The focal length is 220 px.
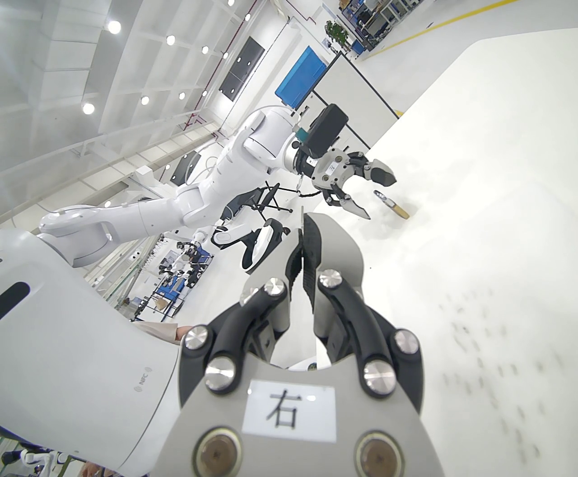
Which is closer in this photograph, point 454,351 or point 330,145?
point 454,351

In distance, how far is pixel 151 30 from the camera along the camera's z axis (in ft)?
11.050

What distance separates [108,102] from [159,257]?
10.763 ft

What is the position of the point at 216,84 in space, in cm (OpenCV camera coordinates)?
(-213.7, -392.8, 577.0)

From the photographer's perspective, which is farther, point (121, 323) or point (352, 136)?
point (352, 136)

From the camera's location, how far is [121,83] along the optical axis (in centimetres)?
362.0

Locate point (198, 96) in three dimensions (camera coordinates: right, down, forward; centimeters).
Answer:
(-265.3, -363.1, 582.7)

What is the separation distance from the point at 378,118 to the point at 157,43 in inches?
171.43

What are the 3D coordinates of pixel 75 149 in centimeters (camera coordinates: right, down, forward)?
(-404.4, -142.1, 362.1)

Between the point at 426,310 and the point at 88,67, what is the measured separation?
4.752 m

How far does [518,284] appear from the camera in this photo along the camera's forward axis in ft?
0.585

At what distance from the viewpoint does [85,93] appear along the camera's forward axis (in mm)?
3054

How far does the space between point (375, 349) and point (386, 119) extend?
2525mm

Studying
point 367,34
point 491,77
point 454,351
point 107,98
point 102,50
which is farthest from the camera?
point 367,34

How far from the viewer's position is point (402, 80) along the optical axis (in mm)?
3063

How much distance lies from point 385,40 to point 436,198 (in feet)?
22.620

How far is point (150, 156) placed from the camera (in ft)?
17.360

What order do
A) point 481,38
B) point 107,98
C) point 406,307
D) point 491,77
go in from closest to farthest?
point 406,307
point 491,77
point 481,38
point 107,98

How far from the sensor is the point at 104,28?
101.60 inches

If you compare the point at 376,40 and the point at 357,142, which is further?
the point at 376,40

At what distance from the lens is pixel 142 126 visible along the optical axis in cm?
473.5

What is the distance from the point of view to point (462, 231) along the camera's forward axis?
254 mm

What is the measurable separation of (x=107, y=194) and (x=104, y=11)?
3.533 m
